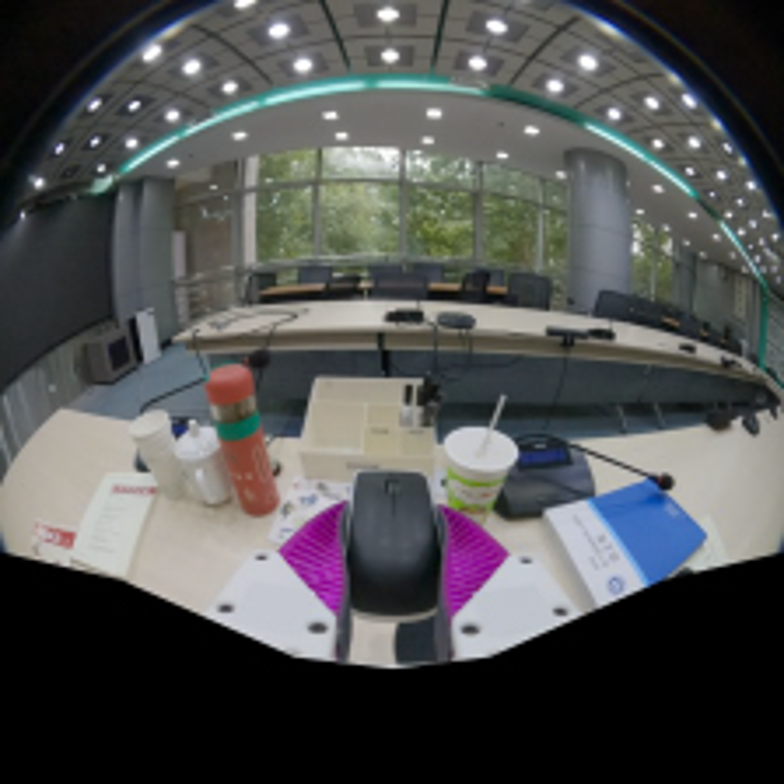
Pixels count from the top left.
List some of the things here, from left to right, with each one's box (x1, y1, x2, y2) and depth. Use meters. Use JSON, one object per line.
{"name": "white paper cup", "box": [130, 410, 186, 500], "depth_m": 0.349}
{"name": "red thermos bottle", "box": [206, 364, 280, 514], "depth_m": 0.327}
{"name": "black office chair", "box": [242, 273, 276, 304], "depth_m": 4.235}
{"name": "black office chair", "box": [298, 266, 332, 284], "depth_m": 4.081}
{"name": "beige storage box", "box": [301, 378, 438, 483], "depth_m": 0.527}
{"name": "black office chair", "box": [322, 276, 360, 301], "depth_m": 2.609}
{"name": "black office chair", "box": [371, 273, 430, 301], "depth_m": 2.419}
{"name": "black office chair", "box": [410, 262, 444, 284], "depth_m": 4.310}
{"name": "white paper cup", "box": [444, 427, 518, 522], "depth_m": 0.332}
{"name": "black office chair", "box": [458, 270, 490, 304], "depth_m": 2.655}
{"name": "black office chair", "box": [504, 273, 553, 312], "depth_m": 2.778}
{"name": "black office chair", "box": [592, 290, 630, 322], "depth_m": 2.675}

